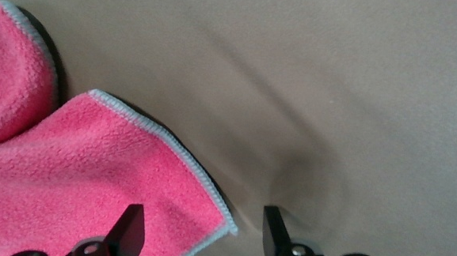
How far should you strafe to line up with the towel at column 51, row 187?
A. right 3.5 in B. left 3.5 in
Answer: B
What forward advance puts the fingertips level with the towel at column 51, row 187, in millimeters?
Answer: 12 mm
